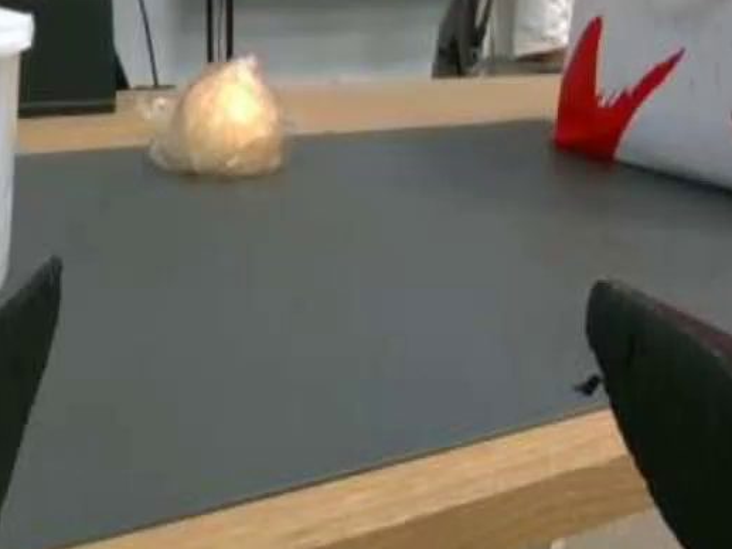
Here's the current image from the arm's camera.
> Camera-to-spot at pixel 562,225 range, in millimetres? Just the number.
457
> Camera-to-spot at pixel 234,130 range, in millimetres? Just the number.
477
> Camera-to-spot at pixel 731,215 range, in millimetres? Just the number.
495
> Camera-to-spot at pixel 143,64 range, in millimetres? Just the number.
2839
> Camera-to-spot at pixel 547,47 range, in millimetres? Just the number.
2154
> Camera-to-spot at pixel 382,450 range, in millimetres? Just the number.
242
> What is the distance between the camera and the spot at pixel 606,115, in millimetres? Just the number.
593
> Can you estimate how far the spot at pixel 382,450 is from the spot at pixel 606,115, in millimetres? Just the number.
422
